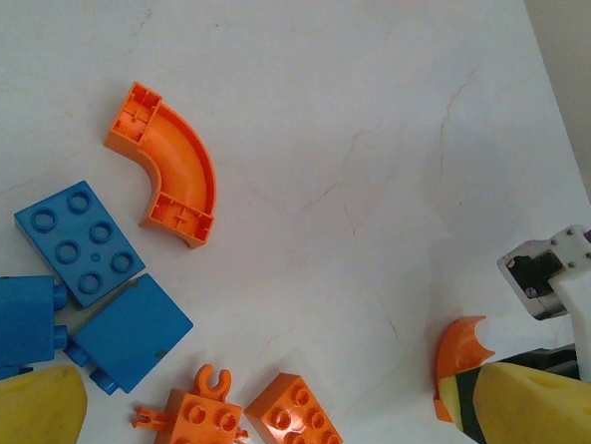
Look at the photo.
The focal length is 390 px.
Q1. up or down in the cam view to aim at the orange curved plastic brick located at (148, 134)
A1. up

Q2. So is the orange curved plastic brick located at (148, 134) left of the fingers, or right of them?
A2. left

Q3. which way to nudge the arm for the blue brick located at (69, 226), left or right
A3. left

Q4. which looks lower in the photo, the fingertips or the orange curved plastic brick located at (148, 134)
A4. the fingertips

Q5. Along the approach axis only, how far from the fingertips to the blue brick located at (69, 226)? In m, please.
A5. 0.08 m

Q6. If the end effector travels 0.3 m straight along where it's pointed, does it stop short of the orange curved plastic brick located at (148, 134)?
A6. no

